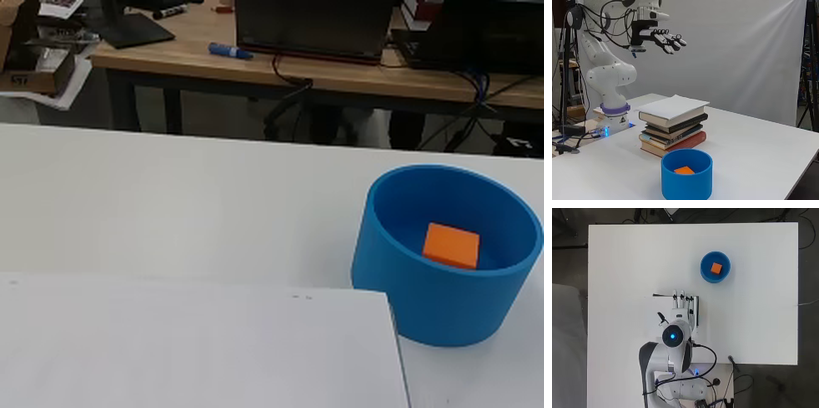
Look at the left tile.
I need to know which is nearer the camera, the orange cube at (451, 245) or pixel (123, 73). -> the orange cube at (451, 245)
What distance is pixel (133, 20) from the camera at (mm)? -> 1437 millimeters
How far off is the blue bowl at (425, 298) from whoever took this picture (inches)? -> 18.3 inches
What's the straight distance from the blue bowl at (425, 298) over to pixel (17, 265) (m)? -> 0.417 meters
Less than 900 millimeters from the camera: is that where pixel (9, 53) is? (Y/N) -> N
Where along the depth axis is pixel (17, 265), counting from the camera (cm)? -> 55.2 centimeters
